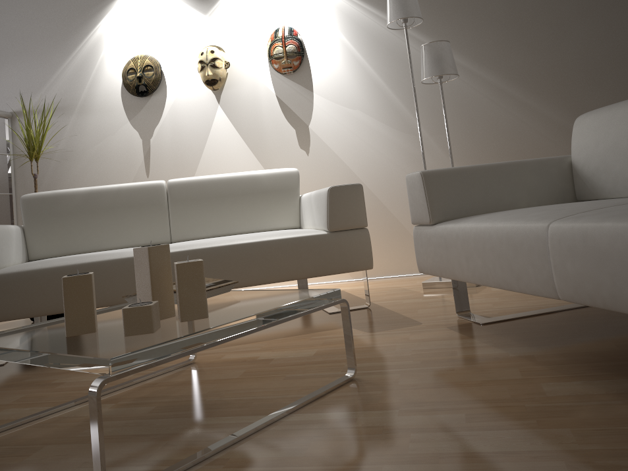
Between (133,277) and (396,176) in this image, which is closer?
(133,277)

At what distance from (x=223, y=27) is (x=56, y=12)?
1375 mm

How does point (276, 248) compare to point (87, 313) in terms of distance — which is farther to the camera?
point (276, 248)

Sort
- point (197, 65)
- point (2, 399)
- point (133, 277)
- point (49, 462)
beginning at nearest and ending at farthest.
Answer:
1. point (49, 462)
2. point (2, 399)
3. point (133, 277)
4. point (197, 65)

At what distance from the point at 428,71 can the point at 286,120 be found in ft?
3.85

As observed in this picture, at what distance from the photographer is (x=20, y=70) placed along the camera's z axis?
4294 millimetres

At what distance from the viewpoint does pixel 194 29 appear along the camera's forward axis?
3965mm

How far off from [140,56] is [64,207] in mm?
1570

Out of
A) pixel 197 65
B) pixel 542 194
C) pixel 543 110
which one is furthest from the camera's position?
pixel 197 65

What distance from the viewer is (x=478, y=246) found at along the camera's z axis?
69.8 inches

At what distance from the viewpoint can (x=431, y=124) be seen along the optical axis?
3.65 m

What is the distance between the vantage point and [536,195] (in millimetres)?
2199

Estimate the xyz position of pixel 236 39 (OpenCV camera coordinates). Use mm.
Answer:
(-547, -1372, 3902)

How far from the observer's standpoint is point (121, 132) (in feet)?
13.6

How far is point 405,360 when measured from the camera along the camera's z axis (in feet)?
5.93

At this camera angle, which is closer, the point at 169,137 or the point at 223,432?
the point at 223,432

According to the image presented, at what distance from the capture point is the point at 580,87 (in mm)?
3446

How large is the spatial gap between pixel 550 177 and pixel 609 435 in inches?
50.6

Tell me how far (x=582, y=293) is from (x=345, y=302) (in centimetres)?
62

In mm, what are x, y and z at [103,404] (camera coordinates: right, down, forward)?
(-595, 472, 1719)

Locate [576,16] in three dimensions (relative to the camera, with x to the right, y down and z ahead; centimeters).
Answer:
(162, -134, 342)

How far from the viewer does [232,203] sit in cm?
311

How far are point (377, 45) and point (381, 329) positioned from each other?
2152mm
